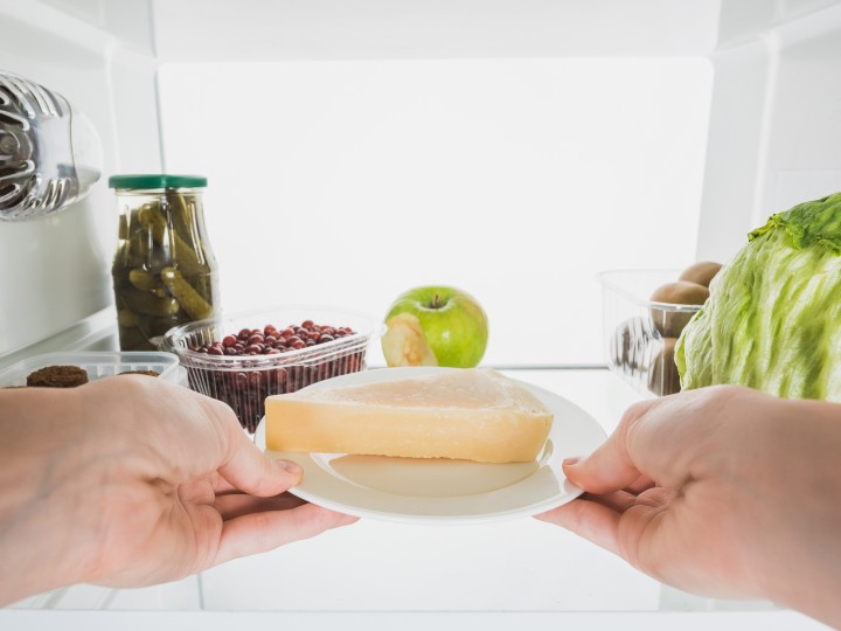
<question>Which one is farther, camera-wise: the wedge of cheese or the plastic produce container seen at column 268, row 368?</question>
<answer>the plastic produce container</answer>
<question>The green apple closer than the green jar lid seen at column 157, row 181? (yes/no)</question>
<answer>no</answer>
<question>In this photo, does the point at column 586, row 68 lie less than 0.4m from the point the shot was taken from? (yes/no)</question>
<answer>no</answer>
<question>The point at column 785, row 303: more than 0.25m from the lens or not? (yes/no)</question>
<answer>yes</answer>
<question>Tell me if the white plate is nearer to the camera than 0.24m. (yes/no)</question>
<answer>no</answer>
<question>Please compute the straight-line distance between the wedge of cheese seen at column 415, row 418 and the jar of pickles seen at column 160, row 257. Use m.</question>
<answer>~0.264m</answer>
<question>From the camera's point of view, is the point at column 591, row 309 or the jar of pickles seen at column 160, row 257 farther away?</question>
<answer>the point at column 591, row 309</answer>
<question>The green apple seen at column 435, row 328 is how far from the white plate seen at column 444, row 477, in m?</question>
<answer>~0.247m</answer>
